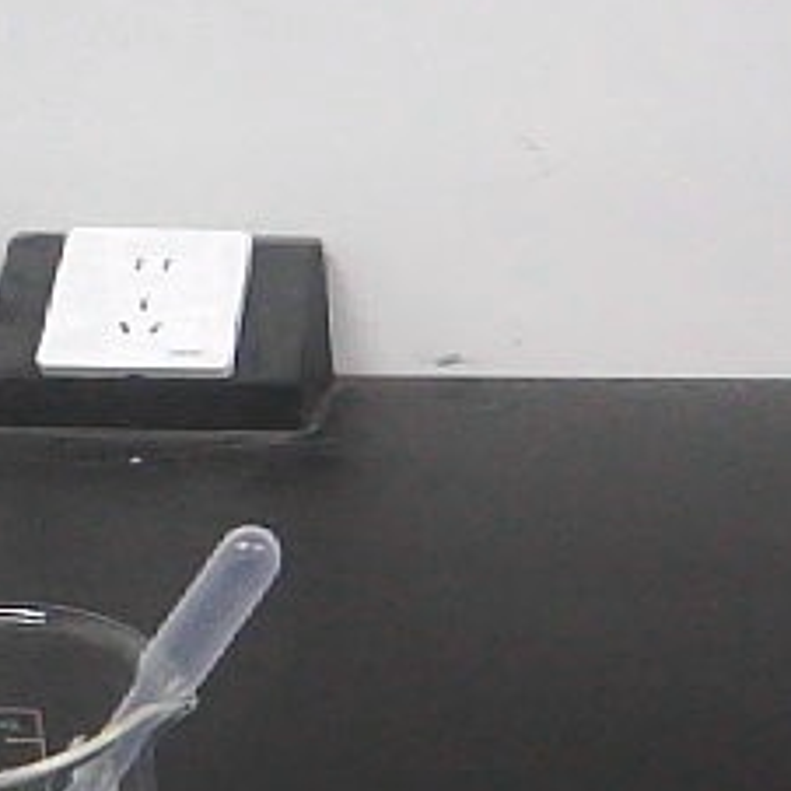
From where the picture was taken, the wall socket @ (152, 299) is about 78 centimeters away.
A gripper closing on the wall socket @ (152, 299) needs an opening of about 9 centimeters.
